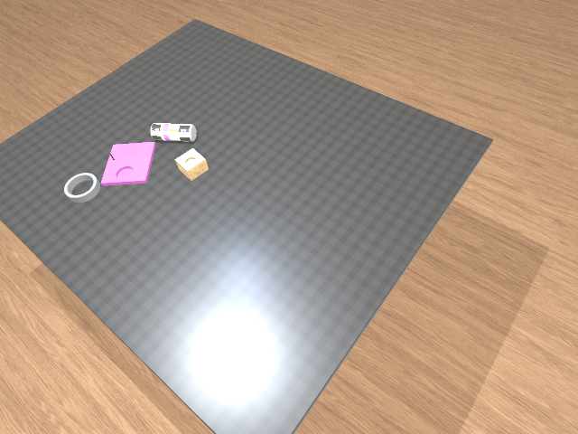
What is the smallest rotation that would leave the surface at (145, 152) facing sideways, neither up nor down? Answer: Approx. 90°
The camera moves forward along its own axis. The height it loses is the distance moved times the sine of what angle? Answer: Approx. 55°
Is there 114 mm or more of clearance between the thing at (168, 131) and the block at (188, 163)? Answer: No
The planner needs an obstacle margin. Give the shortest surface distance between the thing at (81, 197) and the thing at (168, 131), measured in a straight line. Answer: Approx. 207 mm
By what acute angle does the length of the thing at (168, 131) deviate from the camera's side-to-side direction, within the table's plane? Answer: Approx. 7°
